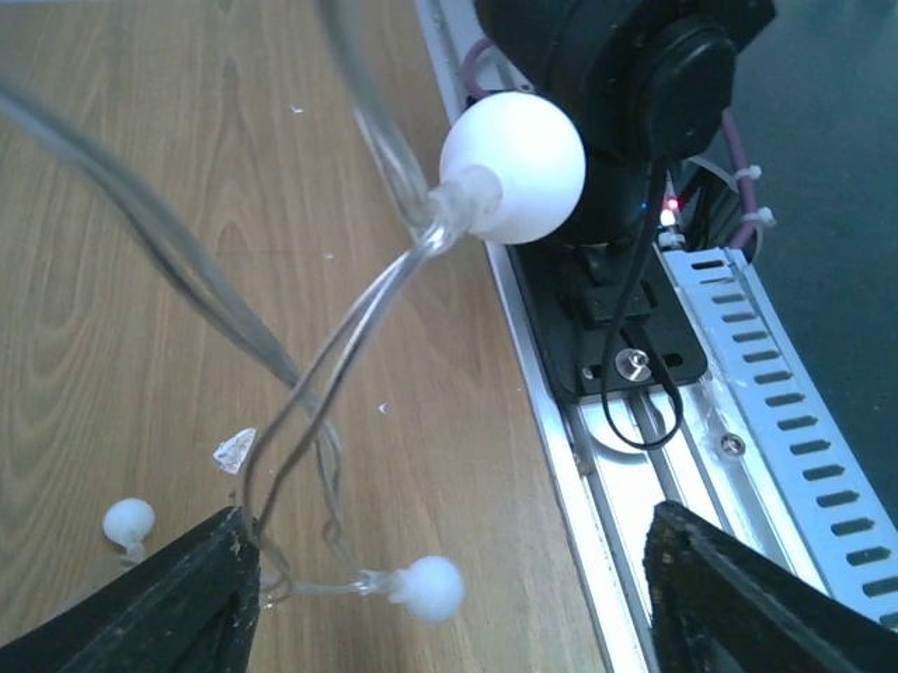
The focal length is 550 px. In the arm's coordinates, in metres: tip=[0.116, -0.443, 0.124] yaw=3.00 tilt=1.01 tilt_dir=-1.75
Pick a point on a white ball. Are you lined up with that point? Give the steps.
White ball: pixel (129, 519)
Going straight down, the gripper lands at: (433, 612)
Gap right in the image ~ -0.111 m
Gap up in the image ~ 0.031 m
Image right, in the arm's axes = (cos(yaw), sin(yaw)) = (cos(3.00), sin(3.00)) = (-0.990, 0.141)
Image up, in the arm's axes = (-sin(yaw), cos(yaw)) = (-0.141, -0.990)
Move = gap right * image right + gap up * image up = -0.111 * (-0.990, 0.141) + 0.031 * (-0.141, -0.990) = (0.106, -0.046) m
Goal = tip + move = (0.116, -0.443) + (0.106, -0.046) = (0.222, -0.489) m
Distance to move = sqrt(0.106**2 + (-0.046)**2) = 0.116 m
Lined up (within 0.02 m)? 0.116 >= 0.02, so no
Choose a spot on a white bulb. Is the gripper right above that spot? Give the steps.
White bulb: pixel (428, 588)
Going straight down, the gripper lands at: (433, 612)
Gap right in the image ~ -0.002 m
Gap up in the image ~ 0.008 m
Image right, in the arm's axes = (cos(yaw), sin(yaw)) = (cos(3.00), sin(3.00)) = (-0.990, 0.141)
Image up, in the arm's axes = (-sin(yaw), cos(yaw)) = (-0.141, -0.990)
Move = gap right * image right + gap up * image up = -0.002 * (-0.990, 0.141) + 0.008 * (-0.141, -0.990) = (0.001, -0.008) m
Goal = tip + move = (0.116, -0.443) + (0.001, -0.008) = (0.117, -0.451) m
Distance to move = sqrt(0.001**2 + (-0.008)**2) = 0.008 m
Lined up (within 0.02 m)? 0.008 < 0.02, so yes
